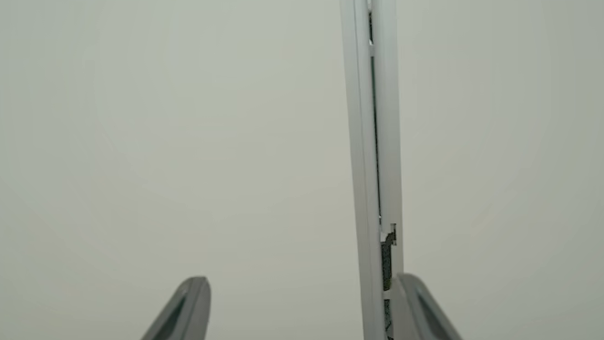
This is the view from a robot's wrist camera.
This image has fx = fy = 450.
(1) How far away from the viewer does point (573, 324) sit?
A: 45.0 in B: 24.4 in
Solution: B
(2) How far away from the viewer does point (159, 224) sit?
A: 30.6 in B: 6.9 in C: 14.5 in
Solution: A
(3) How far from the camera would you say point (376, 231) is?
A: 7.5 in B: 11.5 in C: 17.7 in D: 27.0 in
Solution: D
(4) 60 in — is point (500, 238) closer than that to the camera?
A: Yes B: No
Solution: A
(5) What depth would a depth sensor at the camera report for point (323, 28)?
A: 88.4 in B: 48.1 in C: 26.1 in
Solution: C
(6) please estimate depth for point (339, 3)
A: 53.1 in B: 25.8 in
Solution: B
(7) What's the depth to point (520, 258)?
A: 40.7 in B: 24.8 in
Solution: B
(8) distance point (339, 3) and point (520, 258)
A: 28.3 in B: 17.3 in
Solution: B
